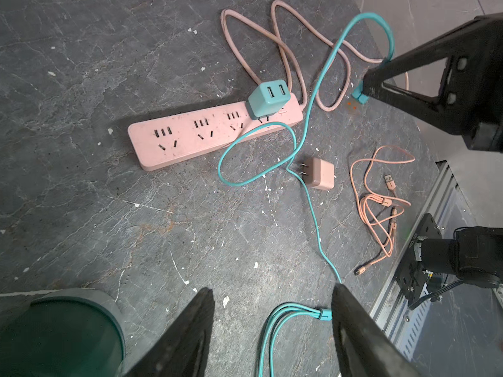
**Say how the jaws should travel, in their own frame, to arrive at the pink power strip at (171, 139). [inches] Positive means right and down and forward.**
-4.2, -0.9, 6.1

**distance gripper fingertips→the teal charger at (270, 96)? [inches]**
8.1

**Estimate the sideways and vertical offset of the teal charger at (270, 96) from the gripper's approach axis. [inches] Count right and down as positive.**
-0.1, -2.3

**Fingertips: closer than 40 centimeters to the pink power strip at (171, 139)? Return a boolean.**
true

